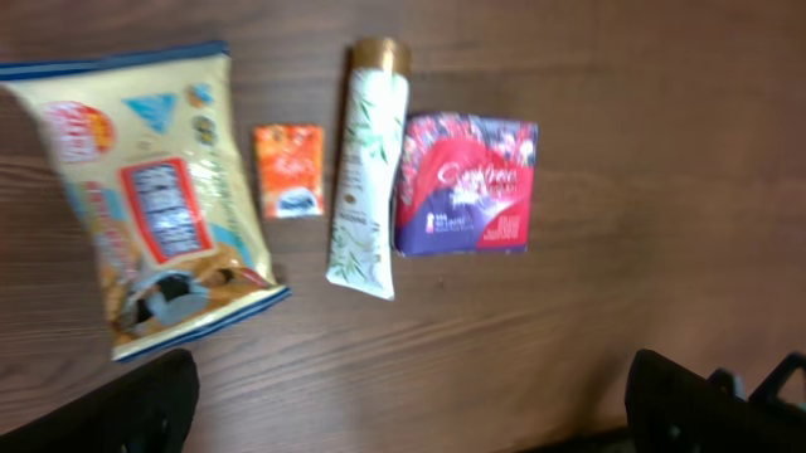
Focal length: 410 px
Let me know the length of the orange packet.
7.4 cm
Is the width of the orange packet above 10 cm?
No
